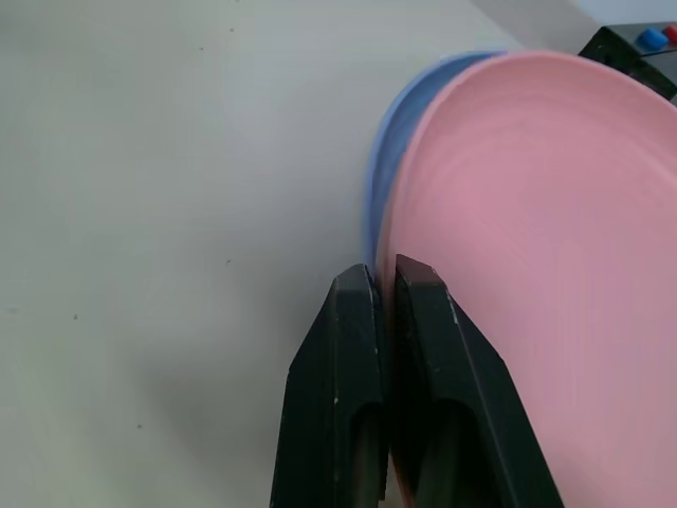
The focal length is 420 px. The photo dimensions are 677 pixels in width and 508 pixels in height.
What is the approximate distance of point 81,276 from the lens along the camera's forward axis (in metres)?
0.13

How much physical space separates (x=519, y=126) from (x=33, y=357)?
17.4 cm

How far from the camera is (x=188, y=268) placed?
0.482ft

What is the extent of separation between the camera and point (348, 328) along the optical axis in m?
0.07

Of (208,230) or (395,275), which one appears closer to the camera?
(395,275)

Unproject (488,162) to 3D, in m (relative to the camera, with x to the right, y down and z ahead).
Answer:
(0.053, -0.032, 0.143)

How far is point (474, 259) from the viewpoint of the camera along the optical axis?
131 millimetres

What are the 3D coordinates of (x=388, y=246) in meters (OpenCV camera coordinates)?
(0.011, -0.002, 0.087)

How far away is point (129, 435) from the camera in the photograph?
113 mm

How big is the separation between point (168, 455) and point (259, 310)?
52 mm

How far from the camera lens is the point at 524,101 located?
148mm

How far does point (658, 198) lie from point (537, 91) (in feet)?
0.25

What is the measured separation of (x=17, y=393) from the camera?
4.33 inches

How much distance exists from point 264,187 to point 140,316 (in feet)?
0.24

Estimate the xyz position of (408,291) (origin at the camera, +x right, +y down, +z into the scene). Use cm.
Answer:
(1.3, 0.7, 7.4)

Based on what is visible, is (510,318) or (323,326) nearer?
(323,326)

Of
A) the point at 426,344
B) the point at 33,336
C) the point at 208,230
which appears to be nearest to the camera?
the point at 426,344

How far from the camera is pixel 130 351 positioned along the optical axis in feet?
0.41

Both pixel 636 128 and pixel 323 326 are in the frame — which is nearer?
pixel 323 326

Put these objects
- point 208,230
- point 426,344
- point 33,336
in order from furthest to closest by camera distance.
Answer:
point 208,230, point 33,336, point 426,344

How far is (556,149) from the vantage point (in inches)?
6.24

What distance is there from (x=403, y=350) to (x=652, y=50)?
0.43m

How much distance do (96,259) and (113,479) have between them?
6.8 cm
